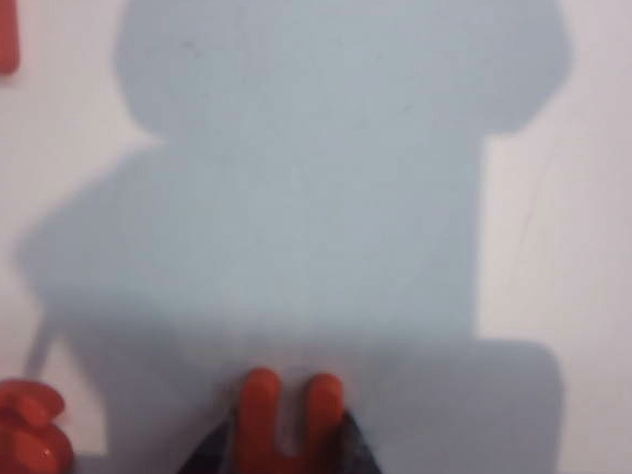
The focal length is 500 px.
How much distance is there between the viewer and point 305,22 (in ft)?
0.269

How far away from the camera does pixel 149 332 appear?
0.310 ft

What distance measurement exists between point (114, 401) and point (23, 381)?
0.018m

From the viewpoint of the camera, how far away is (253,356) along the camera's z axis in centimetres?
9.3

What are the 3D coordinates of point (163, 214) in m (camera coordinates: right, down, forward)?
(-0.027, -0.004, 0.090)

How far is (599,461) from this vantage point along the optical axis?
92mm

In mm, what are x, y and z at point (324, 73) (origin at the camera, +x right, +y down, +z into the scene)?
(1, -27, 83)

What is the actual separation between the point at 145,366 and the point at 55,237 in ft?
0.095

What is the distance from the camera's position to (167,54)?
0.085 meters

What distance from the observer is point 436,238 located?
87 mm

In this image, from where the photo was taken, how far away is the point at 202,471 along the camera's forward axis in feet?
0.263

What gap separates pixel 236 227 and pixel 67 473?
6.1cm

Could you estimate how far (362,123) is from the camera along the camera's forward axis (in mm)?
84

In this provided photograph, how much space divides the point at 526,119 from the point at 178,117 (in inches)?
2.32

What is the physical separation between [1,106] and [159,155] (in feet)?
0.095

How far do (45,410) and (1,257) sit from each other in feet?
0.099

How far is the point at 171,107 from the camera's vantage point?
0.086 meters

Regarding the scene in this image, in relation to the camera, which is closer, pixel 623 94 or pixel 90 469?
pixel 623 94

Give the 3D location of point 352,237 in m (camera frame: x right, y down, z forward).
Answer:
(0.007, 0.000, 0.088)
